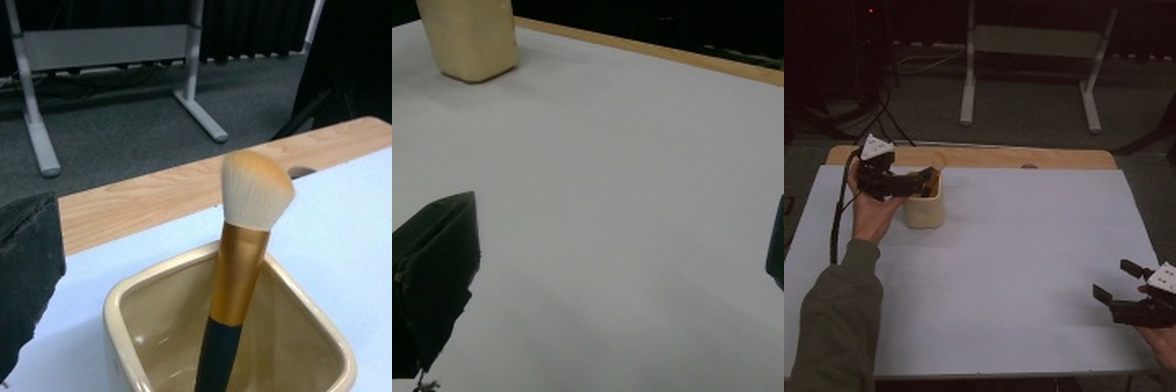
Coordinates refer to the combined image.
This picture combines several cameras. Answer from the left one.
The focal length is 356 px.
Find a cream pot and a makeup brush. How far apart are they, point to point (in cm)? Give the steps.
Cream pot: at (284, 343), depth ≈ 17.3 cm
Makeup brush: at (237, 262), depth ≈ 15.6 cm
Gap in the image plane ≈ 5.0 cm
Depth gap = 17.3 − 15.6 = 1.7 cm
Total distance = √(gap in the image plane² + depth gap²) = √(5.0² + 1.7²) = 5.3 cm
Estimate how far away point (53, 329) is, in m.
0.247
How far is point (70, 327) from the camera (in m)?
0.250
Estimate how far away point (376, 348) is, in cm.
26.1
